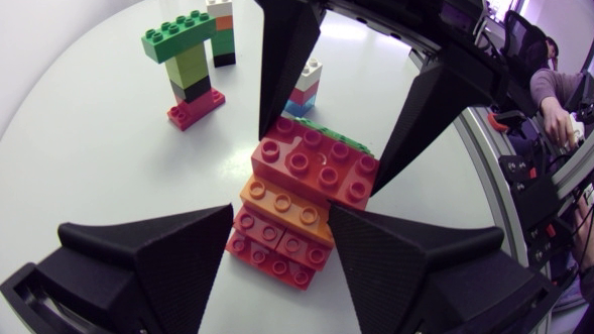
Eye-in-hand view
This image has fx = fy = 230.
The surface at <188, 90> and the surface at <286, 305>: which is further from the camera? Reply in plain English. The surface at <188, 90> is the more distant one.
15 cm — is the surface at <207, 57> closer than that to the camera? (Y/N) N.
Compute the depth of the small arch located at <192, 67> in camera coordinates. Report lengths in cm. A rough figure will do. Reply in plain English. 18 cm from the camera.
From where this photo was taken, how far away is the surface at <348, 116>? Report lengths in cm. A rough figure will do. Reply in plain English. Around 26 cm.
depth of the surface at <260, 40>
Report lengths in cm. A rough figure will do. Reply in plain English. It's roughly 33 cm from the lens.
